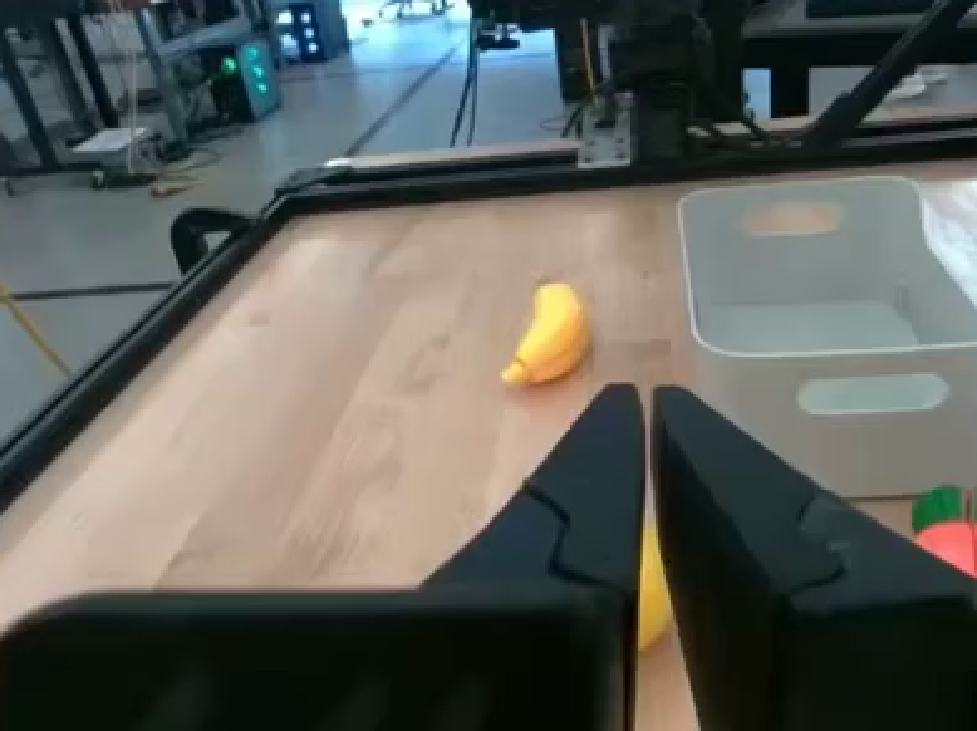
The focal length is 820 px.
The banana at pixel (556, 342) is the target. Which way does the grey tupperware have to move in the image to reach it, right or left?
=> left
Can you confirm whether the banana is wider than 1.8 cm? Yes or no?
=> yes
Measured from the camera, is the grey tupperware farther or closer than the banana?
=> closer
